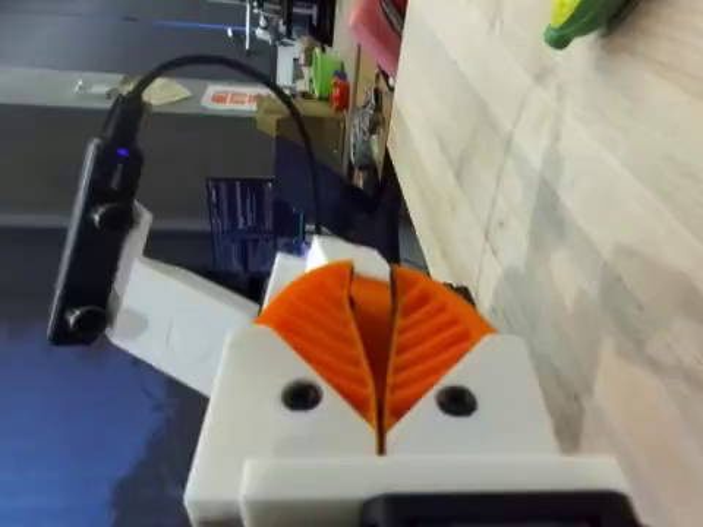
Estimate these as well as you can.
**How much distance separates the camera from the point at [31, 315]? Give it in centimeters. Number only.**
203.3

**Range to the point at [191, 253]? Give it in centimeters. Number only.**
221.4

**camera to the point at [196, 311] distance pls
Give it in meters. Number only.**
0.298

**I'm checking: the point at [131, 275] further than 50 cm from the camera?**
No.

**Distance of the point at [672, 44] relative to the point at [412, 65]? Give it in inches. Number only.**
17.0

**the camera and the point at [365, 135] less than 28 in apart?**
No.

